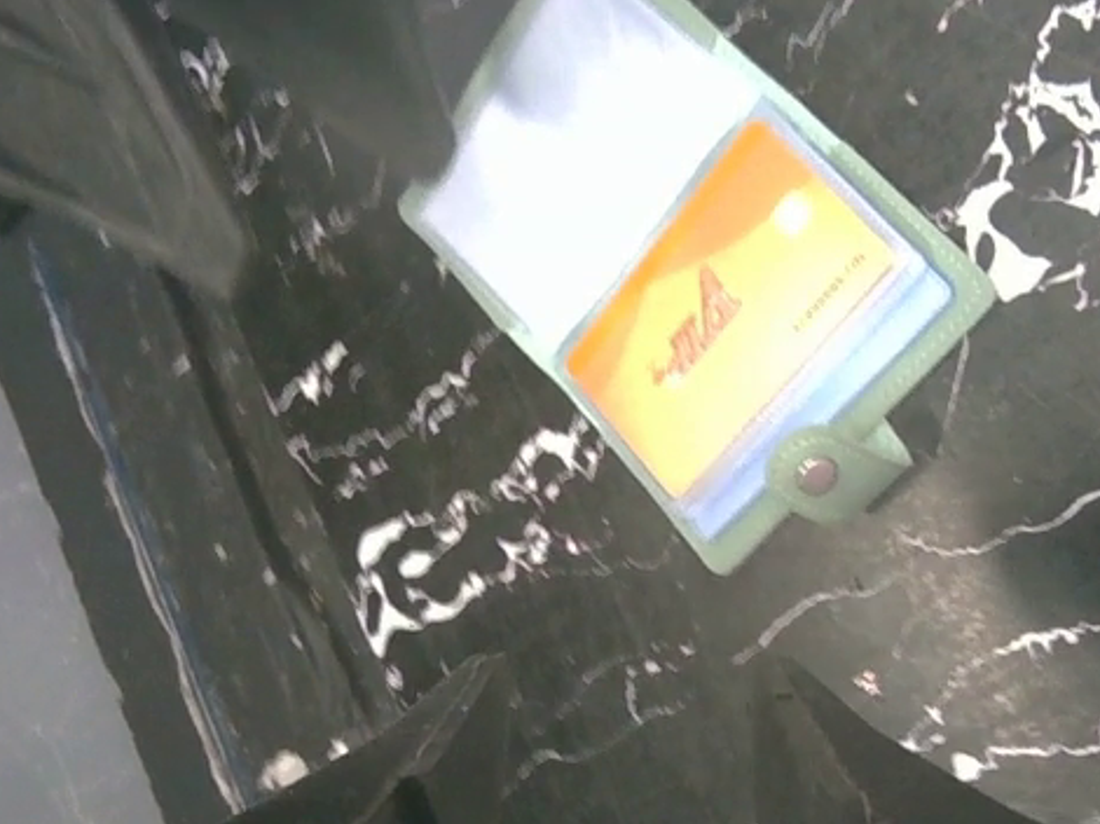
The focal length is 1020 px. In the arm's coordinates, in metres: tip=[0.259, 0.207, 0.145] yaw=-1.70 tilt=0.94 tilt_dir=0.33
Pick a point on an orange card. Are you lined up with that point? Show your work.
Orange card: pixel (766, 263)
Spot straight below the gripper: (889, 591)
Gap right in the image ≈ -0.027 m
Gap up in the image ≈ 0.084 m
Image right, in the arm's axes = (cos(yaw), sin(yaw)) = (cos(-1.70), sin(-1.70)) = (-0.129, -0.992)
Image up, in the arm's axes = (-sin(yaw), cos(yaw)) = (0.992, -0.129)
Move = gap right × image right + gap up × image up = -0.027 × (-0.129, -0.992) + 0.084 × (0.992, -0.129) = (0.087, 0.016) m
Target = tip + move = (0.259, 0.207) + (0.087, 0.016) = (0.346, 0.223) m
Distance to move = √(0.087² + 0.016²) = 0.088 m
Lined up (within 0.02 m)? 0.088 ≥ 0.02, so no
